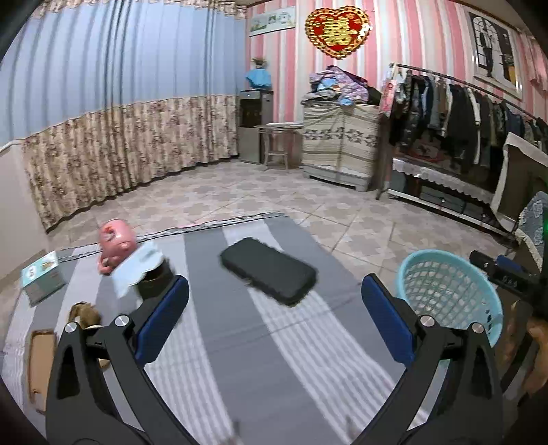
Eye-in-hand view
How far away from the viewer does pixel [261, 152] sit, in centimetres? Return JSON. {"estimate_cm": 275.2}
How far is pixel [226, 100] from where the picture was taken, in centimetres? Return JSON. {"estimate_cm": 254.2}
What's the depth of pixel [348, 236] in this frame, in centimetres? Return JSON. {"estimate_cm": 129.8}
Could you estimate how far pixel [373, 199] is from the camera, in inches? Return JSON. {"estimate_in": 72.1}
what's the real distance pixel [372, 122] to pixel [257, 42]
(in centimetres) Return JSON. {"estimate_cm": 216.2}
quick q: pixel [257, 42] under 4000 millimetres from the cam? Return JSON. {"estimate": true}
